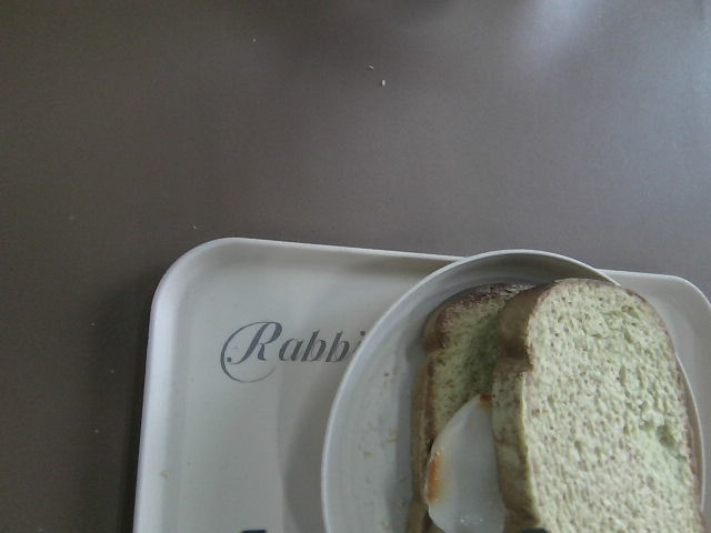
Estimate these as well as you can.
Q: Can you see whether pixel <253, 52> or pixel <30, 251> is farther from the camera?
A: pixel <253, 52>
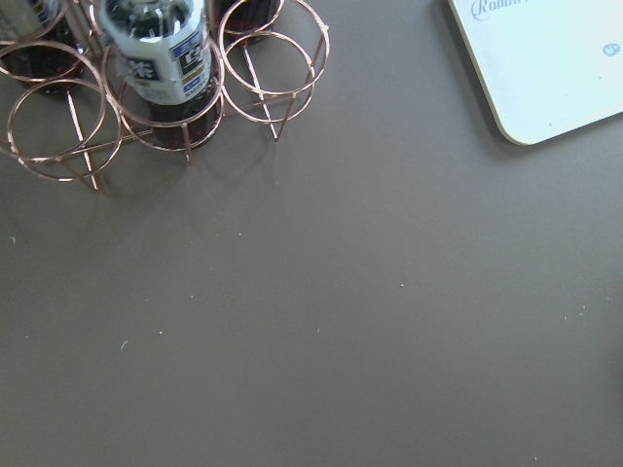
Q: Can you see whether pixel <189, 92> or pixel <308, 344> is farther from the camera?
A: pixel <308, 344>
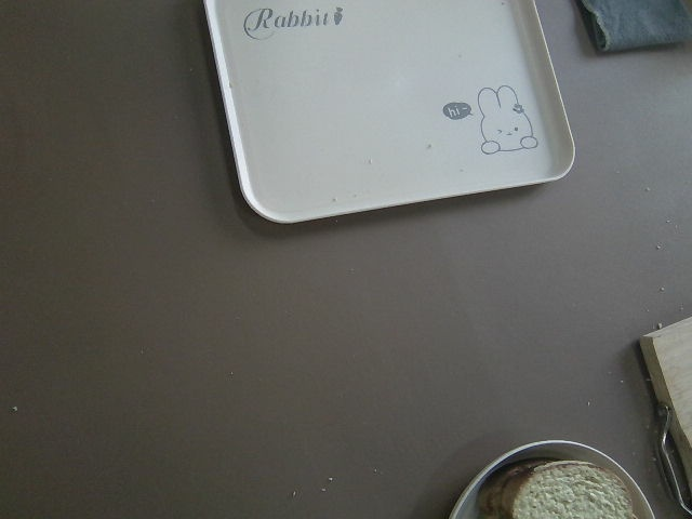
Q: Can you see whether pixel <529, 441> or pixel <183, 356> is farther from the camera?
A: pixel <529, 441>
